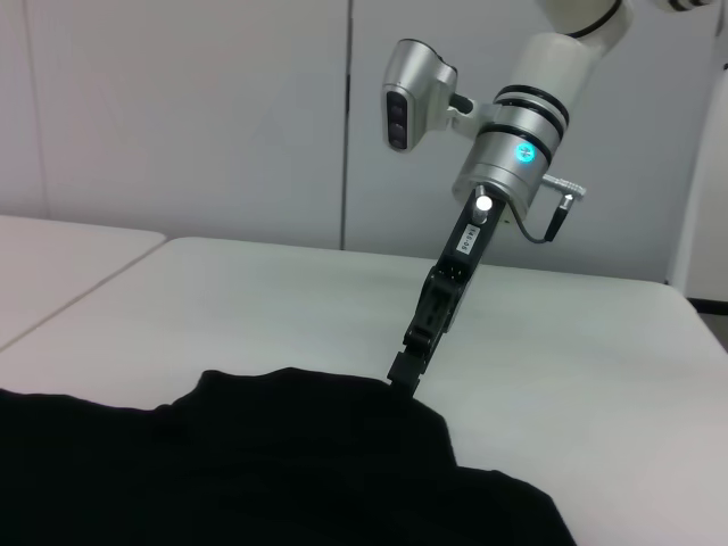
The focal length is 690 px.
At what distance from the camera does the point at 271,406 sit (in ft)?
1.566

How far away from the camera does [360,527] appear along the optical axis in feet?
1.186

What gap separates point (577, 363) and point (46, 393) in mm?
409

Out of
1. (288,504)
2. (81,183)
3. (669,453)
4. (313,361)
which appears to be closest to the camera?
(288,504)

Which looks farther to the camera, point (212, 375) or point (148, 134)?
point (148, 134)

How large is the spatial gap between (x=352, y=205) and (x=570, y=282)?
27.0cm

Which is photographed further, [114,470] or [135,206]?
[135,206]

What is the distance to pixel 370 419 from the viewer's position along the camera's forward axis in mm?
462

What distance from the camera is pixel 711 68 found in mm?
735

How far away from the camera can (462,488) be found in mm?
389

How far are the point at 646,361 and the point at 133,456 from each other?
0.414m

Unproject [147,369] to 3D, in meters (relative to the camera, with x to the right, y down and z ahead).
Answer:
(-0.160, 0.070, 0.532)

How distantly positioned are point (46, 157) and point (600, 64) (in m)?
0.666

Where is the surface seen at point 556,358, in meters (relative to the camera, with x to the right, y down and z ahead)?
(0.168, 0.068, 0.584)

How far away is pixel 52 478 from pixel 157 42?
56.7cm

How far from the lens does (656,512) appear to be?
0.399 metres

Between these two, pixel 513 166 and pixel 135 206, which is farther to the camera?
pixel 135 206

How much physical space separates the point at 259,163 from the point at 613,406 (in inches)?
19.94

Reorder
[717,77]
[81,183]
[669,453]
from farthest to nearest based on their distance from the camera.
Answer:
1. [81,183]
2. [717,77]
3. [669,453]

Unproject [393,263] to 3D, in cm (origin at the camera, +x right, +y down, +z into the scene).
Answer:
(4.2, -1.6, 80.0)

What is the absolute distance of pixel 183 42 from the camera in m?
0.803

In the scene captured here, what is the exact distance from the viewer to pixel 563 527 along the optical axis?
36.7 centimetres

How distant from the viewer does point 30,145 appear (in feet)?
2.862
